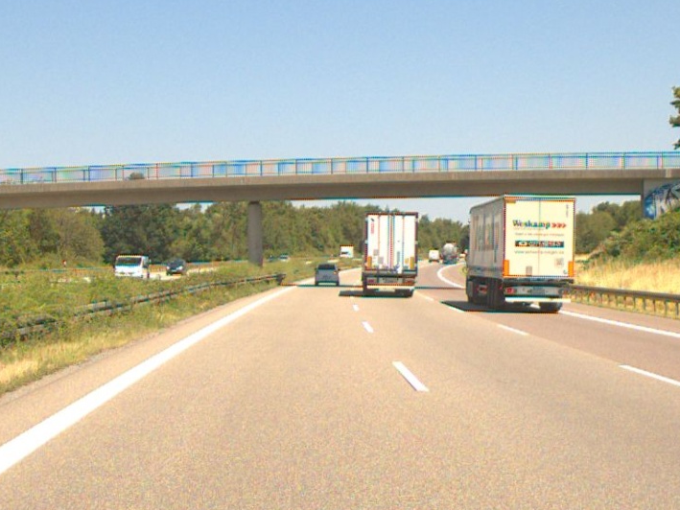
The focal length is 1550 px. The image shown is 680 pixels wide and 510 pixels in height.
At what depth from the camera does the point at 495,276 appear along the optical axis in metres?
59.5

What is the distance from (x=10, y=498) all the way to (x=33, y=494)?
0.80 feet

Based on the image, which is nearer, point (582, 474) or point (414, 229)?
point (582, 474)

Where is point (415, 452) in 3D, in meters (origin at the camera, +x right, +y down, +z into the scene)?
(0.63, 1.56, 12.83)

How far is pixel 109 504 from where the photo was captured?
32.3 ft

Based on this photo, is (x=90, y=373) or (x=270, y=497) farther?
(x=90, y=373)

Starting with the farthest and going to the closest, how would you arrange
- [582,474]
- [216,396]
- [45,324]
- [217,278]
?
[217,278]
[45,324]
[216,396]
[582,474]

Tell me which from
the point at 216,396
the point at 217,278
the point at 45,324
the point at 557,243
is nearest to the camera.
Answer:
the point at 216,396

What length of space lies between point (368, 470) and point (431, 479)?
2.13ft

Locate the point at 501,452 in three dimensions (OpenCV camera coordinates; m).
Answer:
(1.32, 1.56, 12.77)

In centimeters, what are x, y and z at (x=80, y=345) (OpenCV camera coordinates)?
(-443, 148, 2634)

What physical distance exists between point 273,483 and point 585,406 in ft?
23.9

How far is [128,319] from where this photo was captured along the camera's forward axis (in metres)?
37.3

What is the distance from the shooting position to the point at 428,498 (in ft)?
33.4

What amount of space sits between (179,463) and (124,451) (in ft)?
3.08

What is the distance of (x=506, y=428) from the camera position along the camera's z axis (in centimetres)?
1480

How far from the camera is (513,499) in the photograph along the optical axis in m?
10.2

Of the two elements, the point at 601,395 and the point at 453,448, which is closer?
the point at 453,448

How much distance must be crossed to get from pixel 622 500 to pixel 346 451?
3.15 m

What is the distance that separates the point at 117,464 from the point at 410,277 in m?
63.2

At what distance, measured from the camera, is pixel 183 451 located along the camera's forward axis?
12754 mm

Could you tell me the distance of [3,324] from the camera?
23864mm

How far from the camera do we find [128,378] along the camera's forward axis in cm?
2080
